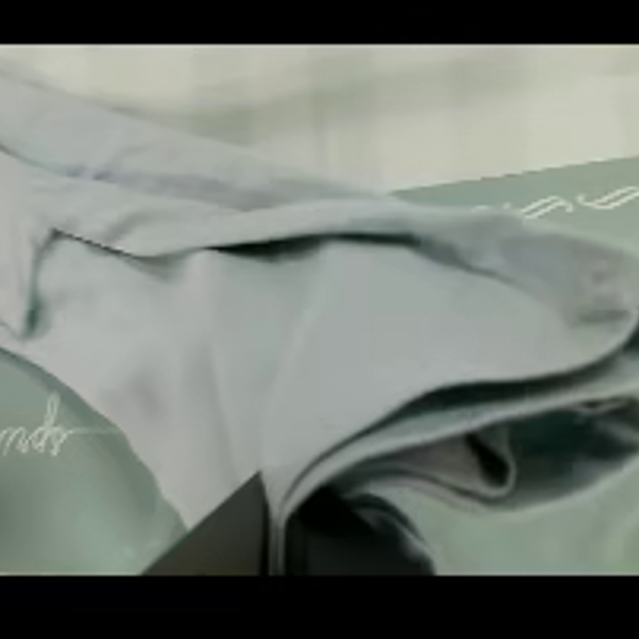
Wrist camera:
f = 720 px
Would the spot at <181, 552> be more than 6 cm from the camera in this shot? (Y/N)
Y
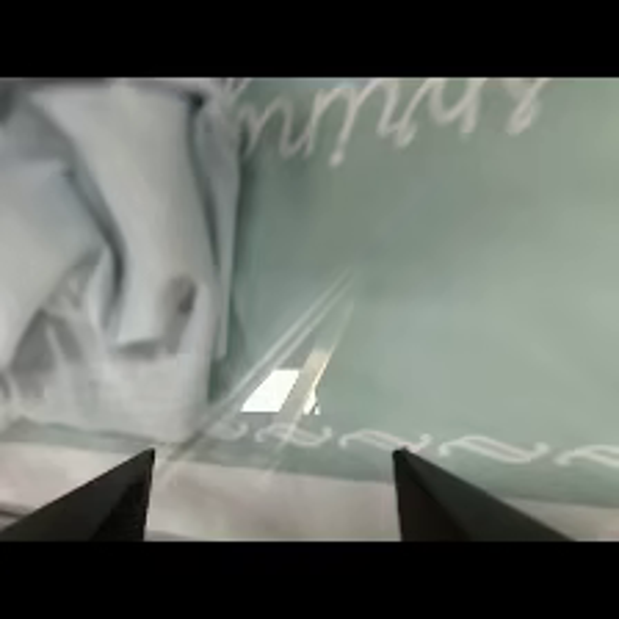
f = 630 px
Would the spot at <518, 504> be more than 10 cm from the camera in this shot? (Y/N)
Y
